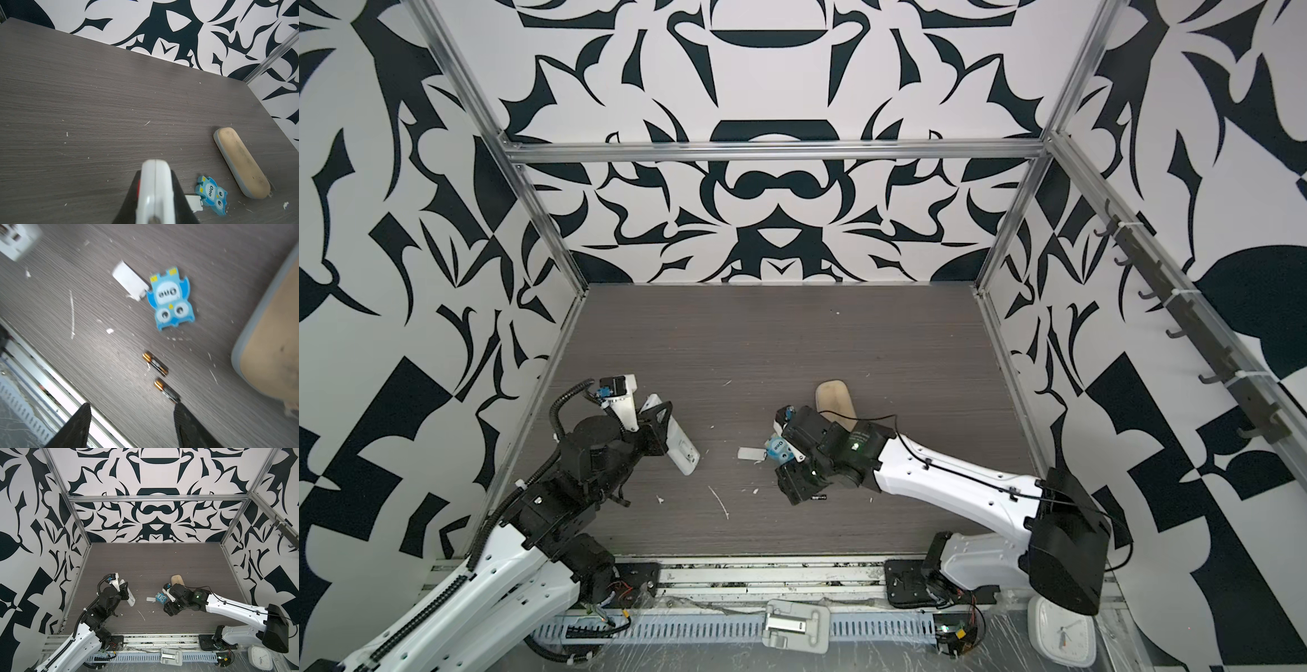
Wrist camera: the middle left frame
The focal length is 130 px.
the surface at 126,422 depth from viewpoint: 20 cm
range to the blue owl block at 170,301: 17 cm
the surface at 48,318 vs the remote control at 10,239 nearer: the remote control at 10,239
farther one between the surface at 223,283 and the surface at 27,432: the surface at 27,432
